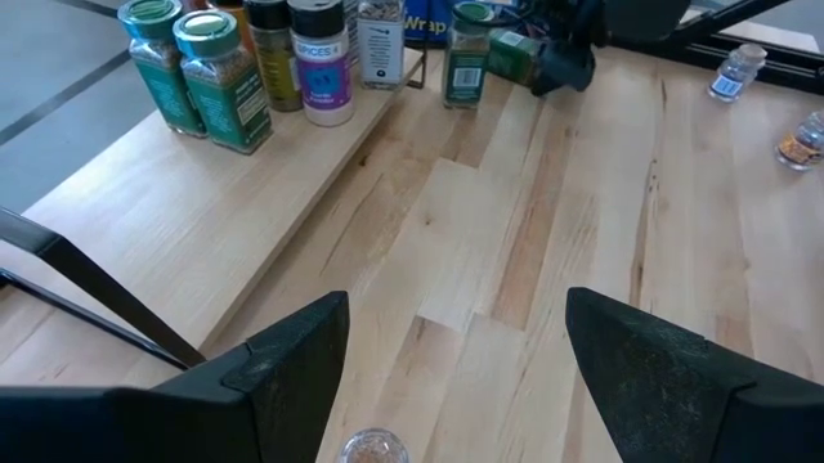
Question: When listing objects in order starting from the image's left edge, does the green lid seen at <207, 34> come before or after the gripper?
Answer: before

Question: Would tapping the jar seen at <219, 64> from the right move it closer to the middle of the image?
Answer: no

Question: Someone facing the camera is told to glance toward the green lid seen at <207, 34>. With 12 o'clock straight ahead, should they glance nearer 9 o'clock or 3 o'clock?
Answer: 3 o'clock

